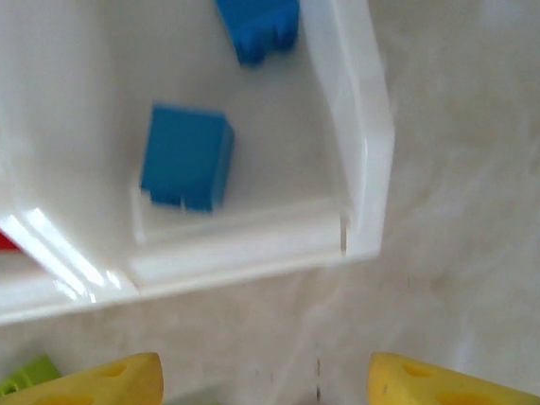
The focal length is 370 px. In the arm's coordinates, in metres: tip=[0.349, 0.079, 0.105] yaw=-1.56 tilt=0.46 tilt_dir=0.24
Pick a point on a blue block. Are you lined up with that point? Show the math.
Blue block: pixel (190, 144)
Where the gripper would land: (285, 299)
Offset right in the image ≈ -0.038 m
Offset up in the image ≈ 0.072 m
Image right, in the arm's axes = (cos(yaw), sin(yaw)) = (cos(-1.56), sin(-1.56)) = (0.011, -1.000)
Image up, in the arm's axes = (-sin(yaw), cos(yaw)) = (1.000, 0.011)
Move = offset right * image right + offset up * image up = -0.038 * (0.011, -1.000) + 0.072 * (1.000, 0.011) = (0.072, 0.039) m
Goal = tip + move = (0.349, 0.079) + (0.072, 0.039) = (0.421, 0.118) m
Length of the move = sqrt(0.072^2 + 0.039^2) = 0.082 m
Lined up (within 0.02 m)? 0.082 >= 0.02, so no
